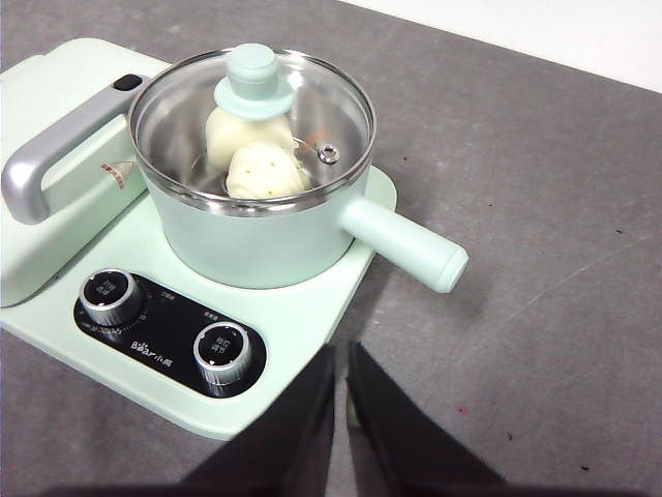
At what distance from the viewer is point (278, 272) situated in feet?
1.047

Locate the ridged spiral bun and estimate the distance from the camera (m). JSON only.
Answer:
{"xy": [267, 171], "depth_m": 0.301}

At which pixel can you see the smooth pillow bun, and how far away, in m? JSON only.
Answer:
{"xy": [230, 134], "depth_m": 0.329}

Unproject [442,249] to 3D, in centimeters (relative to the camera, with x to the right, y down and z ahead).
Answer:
(6.2, 0.1, 28.1)

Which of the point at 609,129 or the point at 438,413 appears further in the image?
the point at 609,129

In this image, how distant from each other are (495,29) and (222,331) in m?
0.596

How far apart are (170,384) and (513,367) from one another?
25.5cm

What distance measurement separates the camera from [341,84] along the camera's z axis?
1.109ft

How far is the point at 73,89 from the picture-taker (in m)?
0.394

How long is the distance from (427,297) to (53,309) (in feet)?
0.922

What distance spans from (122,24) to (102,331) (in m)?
0.512

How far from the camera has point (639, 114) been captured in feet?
1.950

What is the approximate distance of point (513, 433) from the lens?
13.31 inches

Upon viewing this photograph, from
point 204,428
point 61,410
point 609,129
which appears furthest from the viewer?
point 609,129

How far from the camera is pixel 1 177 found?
0.296m

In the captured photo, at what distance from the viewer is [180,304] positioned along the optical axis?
0.316 meters

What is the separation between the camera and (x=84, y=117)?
318 millimetres

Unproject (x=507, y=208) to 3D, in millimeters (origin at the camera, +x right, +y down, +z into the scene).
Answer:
(171, -39, 476)
